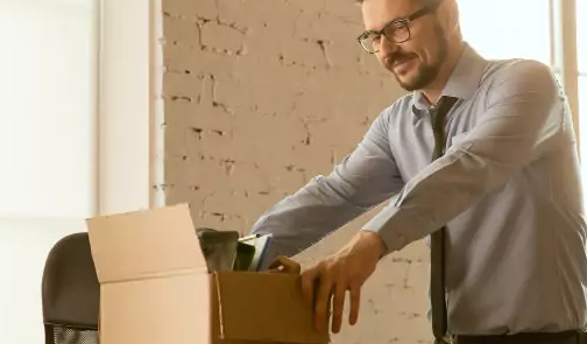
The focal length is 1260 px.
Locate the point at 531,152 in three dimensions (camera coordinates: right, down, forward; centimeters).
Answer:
(43, -4, 224)

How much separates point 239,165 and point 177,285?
5.34ft

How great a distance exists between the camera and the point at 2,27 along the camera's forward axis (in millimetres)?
3301

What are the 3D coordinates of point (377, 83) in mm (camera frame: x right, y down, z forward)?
(240, -251, 3576)

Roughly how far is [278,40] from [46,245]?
823 mm

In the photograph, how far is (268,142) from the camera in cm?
337

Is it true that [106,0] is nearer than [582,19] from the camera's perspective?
Yes

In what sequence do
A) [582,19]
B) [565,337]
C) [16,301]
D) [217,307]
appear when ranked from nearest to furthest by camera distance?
[217,307] → [565,337] → [16,301] → [582,19]

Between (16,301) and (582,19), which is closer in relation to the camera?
(16,301)

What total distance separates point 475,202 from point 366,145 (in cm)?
52

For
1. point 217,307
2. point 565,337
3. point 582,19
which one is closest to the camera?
point 217,307

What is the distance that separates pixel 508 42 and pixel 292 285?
2.56 m

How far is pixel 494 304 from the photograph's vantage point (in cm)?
229

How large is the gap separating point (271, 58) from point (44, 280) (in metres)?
1.22

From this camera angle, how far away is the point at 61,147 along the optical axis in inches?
131

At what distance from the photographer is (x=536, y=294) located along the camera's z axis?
2.28m

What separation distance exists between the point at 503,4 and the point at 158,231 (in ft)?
8.72

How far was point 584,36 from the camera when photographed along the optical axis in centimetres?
432

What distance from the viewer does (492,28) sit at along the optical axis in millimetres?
4064

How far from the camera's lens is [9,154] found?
328 centimetres

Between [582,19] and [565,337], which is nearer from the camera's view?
[565,337]

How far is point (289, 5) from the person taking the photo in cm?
345

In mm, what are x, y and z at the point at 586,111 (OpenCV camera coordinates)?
(1000, -207, 4280)
